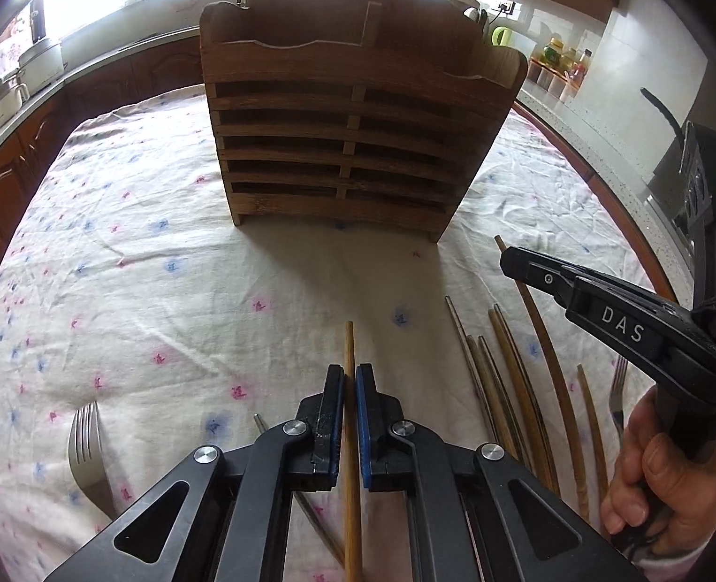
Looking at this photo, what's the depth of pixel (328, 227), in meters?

0.183 meters

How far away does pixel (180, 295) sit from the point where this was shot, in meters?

0.139 meters

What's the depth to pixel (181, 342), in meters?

0.126 meters

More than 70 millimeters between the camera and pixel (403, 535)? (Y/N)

Y

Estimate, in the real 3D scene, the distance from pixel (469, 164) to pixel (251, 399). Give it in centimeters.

16.4 centimeters

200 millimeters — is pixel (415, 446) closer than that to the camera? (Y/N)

Y

